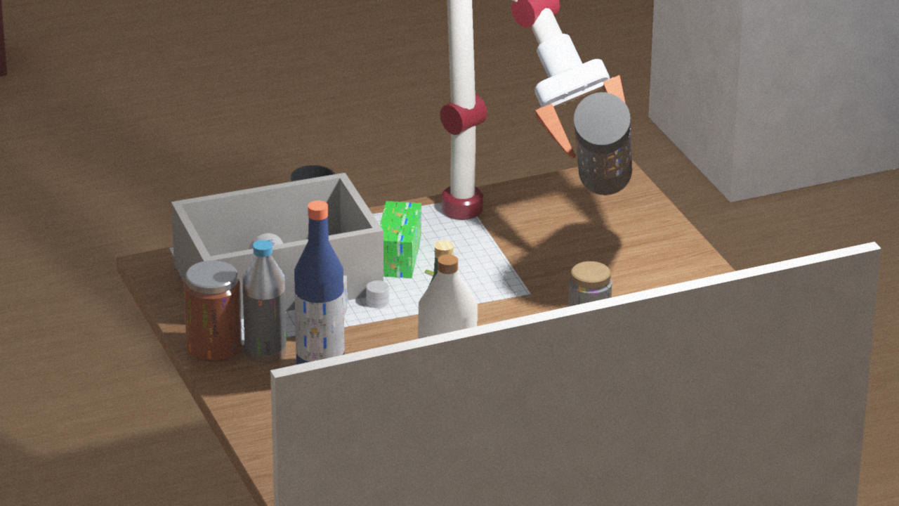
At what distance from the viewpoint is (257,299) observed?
4.78m

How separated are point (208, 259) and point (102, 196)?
2.03 metres

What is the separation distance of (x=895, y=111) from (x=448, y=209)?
1.98 m

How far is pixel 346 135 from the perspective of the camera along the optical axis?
711.5 cm

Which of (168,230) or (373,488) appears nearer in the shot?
(373,488)

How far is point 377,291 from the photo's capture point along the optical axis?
4.97 metres

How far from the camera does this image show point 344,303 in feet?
16.23

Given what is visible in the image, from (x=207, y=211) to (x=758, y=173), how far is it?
210.8 cm

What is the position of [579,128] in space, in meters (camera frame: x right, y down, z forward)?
(0.202, -0.194, 4.783)

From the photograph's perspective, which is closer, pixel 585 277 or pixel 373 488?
pixel 373 488

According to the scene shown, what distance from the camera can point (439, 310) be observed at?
452.0cm

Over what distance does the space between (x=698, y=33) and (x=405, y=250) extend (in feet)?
6.50

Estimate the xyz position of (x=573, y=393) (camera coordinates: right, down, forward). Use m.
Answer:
(0.183, 0.207, 4.520)

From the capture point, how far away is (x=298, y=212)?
5.11 meters

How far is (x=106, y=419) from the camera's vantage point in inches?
240.46

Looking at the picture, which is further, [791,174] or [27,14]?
[27,14]

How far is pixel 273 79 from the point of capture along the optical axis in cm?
735.0

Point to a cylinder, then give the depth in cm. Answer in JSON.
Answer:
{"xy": [377, 294], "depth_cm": 496.7}
